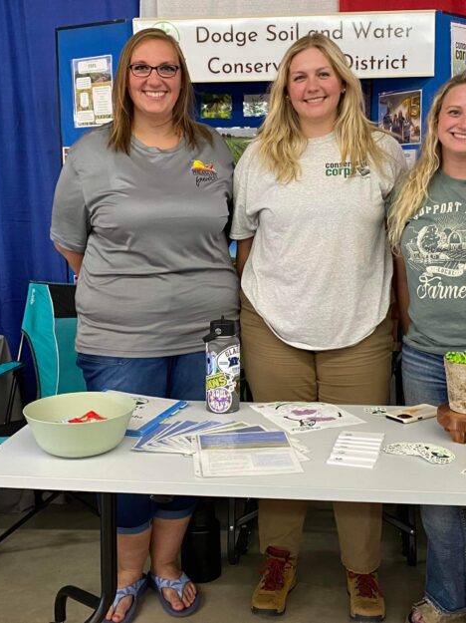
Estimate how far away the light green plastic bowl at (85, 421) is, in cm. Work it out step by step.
Endpoints: (22, 412), (136, 403)
Actual size: about 22.3 cm
Size in the image = sqrt((136 - 22)^2 + (412 - 403)^2) = 114 px
Focal length: about 710 px
Depth = focal length * actual size / size in the image = 710 * 22.3 / 114 = 138.9 cm
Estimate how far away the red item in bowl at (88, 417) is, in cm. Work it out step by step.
Endpoints: (66, 422), (105, 417)
Actual size: about 8.0 cm
Size in the image = sqrt((105 - 66)^2 + (422 - 417)^2) = 39 px
Depth = focal length * actual size / size in the image = 710 * 8.0 / 39 = 145.6 cm
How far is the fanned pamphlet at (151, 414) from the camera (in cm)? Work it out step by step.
Endpoints: (106, 392), (186, 403)
Actual size: about 18.8 cm
Size in the image = sqrt((186 - 106)^2 + (403 - 392)^2) = 81 px
Depth = focal length * actual size / size in the image = 710 * 18.8 / 81 = 164.8 cm
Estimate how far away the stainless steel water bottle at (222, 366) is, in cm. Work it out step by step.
Endpoints: (222, 319), (223, 413)
Actual size: about 21.9 cm
Size in the image = sqrt((223 - 222)^2 + (413 - 319)^2) = 94 px
Depth = focal length * actual size / size in the image = 710 * 21.9 / 94 = 165.4 cm
